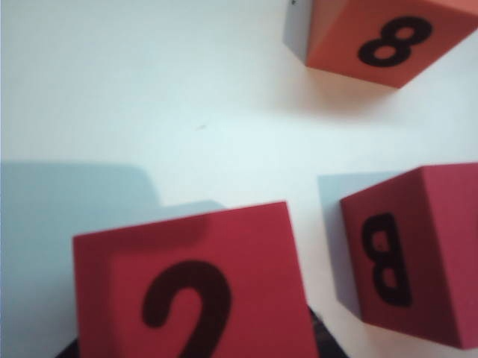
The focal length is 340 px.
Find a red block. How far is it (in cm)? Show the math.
Pixel: (206, 285)
Edge pixels: (77, 294), (300, 280)
Size in pixels = √((300 - 77)² + (294 - 280)²) = 223 px
True size ≈ 4.9 cm
Distance = focal length × true size / size in pixels = 340 × 4.9 / 223 = 7.5 cm
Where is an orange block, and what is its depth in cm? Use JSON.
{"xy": [379, 41], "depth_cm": 13.7}
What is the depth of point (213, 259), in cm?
7.8
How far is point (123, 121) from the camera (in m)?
0.137
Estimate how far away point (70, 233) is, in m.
0.123
